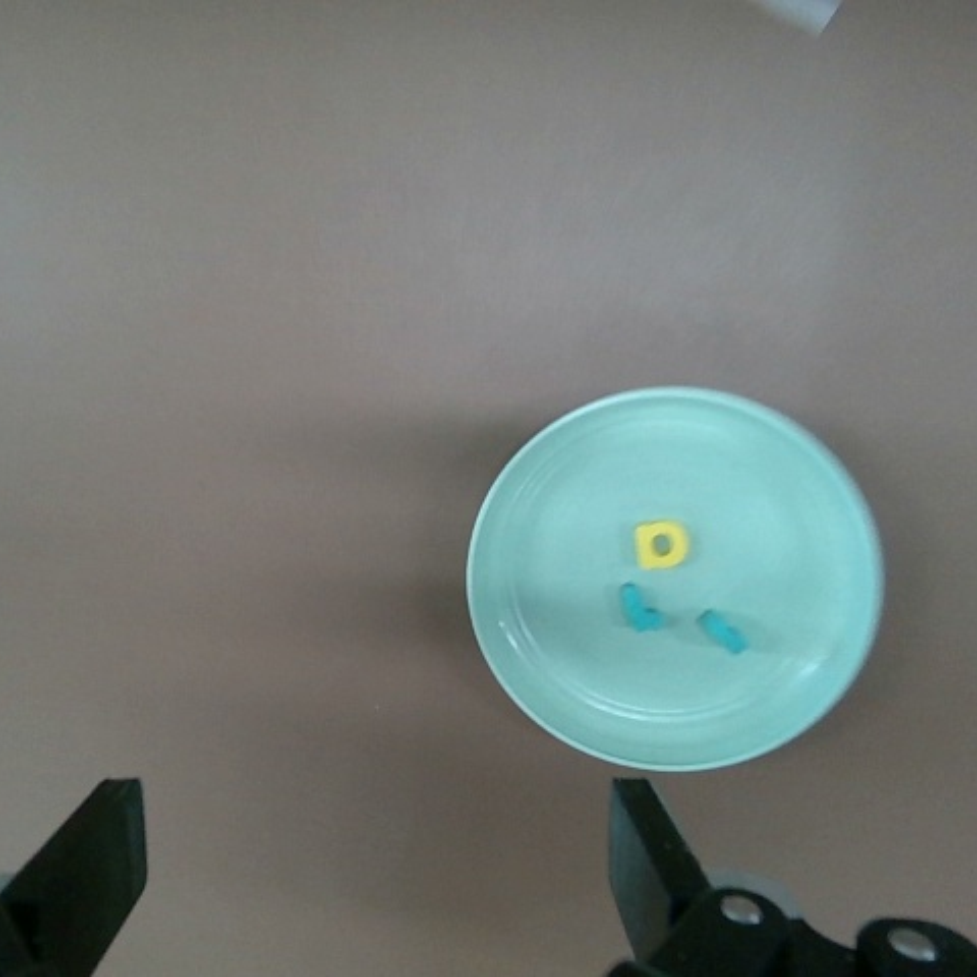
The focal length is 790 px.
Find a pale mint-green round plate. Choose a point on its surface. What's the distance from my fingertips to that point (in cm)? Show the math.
Where the fingertips would meet: pixel (380, 795), depth ~ 16.4 cm
Pale mint-green round plate: pixel (782, 558), depth ~ 39.4 cm
Forward = object depth - fingertip depth = 39.4 - 16.4 = 23.0 cm
Right of the fingertips ~ 18.7 cm
Down from the fingertips ~ -3.1 cm
Straight-line distance = sqrt(forward**2 + right**2 + down**2) = sqrt(23.0**2 + 18.7**2 + (-3.1)**2) = 29.8 cm
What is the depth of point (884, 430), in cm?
37.8
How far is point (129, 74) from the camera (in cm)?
42.0
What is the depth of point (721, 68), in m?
0.361
